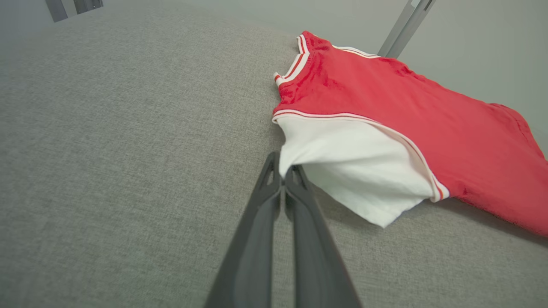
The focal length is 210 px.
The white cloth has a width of six centimetres.
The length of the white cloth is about twelve centimetres.
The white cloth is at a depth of fourteen centimetres.
